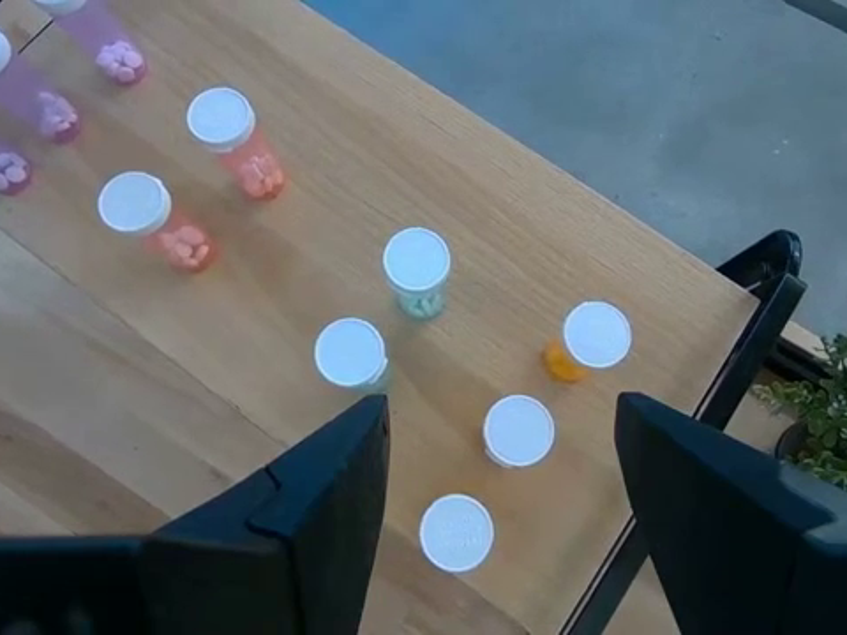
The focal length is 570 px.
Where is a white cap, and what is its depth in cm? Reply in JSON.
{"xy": [134, 200], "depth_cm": 22.8}
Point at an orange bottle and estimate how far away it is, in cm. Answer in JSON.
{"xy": [224, 129], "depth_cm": 23.5}
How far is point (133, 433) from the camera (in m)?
0.404
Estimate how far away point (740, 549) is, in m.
0.069
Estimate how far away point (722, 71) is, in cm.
148.2
